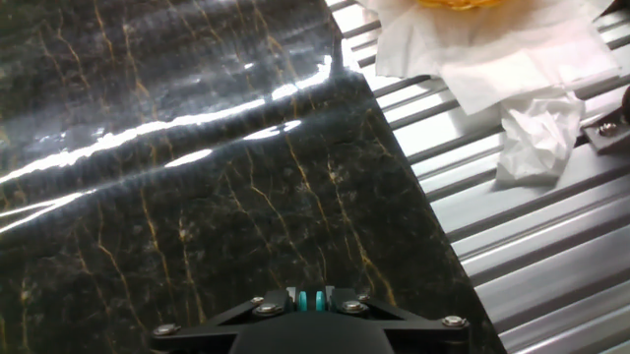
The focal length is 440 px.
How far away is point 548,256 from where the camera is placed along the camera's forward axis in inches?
14.79

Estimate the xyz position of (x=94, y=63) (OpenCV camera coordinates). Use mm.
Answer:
(-243, -119, 485)

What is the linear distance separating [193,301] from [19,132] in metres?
0.263

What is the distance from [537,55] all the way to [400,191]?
197 mm

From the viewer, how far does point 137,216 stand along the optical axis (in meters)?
0.414

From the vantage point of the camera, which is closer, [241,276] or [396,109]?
[241,276]

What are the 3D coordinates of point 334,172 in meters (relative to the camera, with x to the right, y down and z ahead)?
(0.015, 0.000, 0.416)

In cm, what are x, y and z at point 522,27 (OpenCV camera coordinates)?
(20.8, -14.9, 45.6)

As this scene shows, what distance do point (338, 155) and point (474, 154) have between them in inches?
5.00

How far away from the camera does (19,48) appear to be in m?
0.501

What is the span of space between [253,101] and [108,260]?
0.200 metres

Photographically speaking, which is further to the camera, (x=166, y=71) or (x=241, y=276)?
(x=166, y=71)

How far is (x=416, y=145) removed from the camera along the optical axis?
1.383 ft

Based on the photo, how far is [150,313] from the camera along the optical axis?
1.246ft

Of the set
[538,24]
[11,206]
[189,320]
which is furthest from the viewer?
[538,24]

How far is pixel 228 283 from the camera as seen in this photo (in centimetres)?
38.5

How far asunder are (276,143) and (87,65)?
0.233 meters

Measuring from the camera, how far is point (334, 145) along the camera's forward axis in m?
0.427

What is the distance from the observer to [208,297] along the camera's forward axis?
381 mm

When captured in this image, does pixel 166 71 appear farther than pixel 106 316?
Yes

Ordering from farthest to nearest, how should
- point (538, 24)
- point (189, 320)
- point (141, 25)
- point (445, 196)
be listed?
point (141, 25), point (538, 24), point (445, 196), point (189, 320)

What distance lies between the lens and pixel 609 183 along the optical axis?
0.396 meters

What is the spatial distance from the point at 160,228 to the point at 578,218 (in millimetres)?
369
